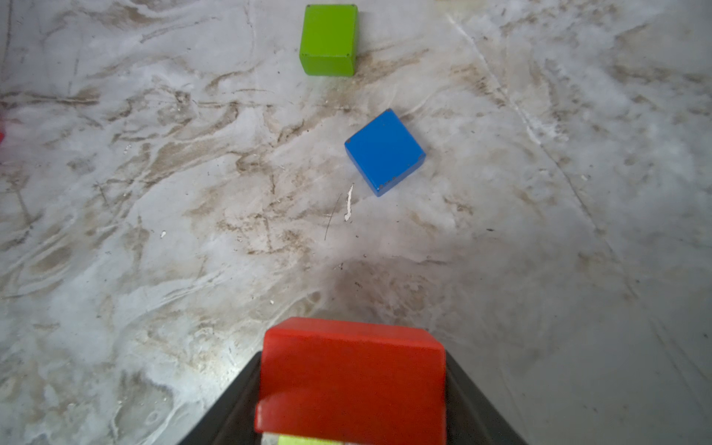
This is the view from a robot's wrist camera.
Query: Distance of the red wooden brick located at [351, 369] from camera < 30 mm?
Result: no
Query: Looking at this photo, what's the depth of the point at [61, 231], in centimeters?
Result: ~15.5 cm
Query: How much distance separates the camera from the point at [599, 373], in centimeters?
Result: ~11.4 cm
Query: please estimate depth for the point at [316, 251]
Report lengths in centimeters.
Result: ~13.6 cm
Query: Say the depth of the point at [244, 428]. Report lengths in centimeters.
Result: ~7.4 cm
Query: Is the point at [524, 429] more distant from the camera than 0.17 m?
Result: no
